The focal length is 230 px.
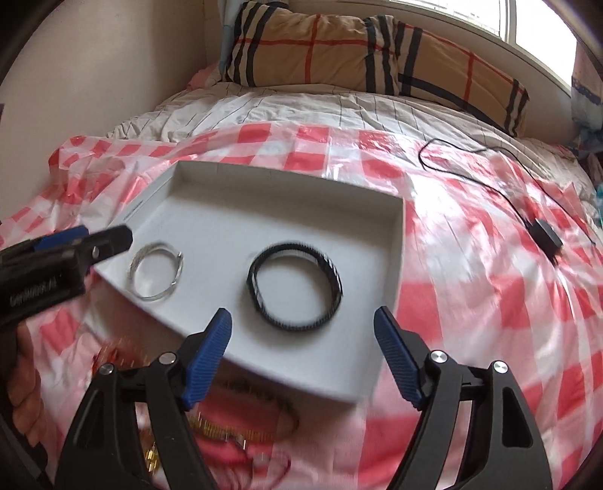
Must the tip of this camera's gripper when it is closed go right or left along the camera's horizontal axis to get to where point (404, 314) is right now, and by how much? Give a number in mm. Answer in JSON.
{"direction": "right", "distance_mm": 79}

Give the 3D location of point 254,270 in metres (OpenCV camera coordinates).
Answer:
(-0.040, 0.014, 0.187)

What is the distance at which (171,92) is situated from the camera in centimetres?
71.8

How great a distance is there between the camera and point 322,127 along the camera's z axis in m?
0.402

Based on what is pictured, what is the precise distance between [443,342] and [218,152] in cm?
42.4

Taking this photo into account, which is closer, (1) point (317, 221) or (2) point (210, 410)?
(2) point (210, 410)

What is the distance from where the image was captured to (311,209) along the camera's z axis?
0.790ft

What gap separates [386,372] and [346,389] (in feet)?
0.100

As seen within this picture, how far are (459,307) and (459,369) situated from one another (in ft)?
0.390

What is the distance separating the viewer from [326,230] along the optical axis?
0.224 meters

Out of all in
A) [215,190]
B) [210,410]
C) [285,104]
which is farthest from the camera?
[285,104]

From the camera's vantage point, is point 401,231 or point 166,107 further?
point 166,107

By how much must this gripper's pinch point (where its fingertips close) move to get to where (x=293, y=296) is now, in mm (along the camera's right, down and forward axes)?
(-9, -2, 54)

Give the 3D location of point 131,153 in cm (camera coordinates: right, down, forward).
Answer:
(-39.9, -23.1, 39.4)

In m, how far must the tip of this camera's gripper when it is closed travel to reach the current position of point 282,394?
0.060

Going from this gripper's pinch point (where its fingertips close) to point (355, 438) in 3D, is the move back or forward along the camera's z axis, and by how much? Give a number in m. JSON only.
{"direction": "back", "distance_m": 0.018}

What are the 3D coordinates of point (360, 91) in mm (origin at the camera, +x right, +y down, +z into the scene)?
(190, -536, 616)

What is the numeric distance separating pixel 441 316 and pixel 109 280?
282 millimetres

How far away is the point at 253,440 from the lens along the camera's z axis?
11.0 cm

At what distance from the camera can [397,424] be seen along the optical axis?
0.361 ft

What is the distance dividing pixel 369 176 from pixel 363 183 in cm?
2.4

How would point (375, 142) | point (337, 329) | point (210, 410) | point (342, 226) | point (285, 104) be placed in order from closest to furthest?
1. point (210, 410)
2. point (337, 329)
3. point (342, 226)
4. point (375, 142)
5. point (285, 104)

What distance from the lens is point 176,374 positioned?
2.57 inches

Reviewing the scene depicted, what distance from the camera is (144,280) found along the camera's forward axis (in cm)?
19.0

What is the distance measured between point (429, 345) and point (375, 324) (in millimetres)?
72

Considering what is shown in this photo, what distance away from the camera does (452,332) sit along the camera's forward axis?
142 millimetres

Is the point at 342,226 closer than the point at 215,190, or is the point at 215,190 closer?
the point at 342,226
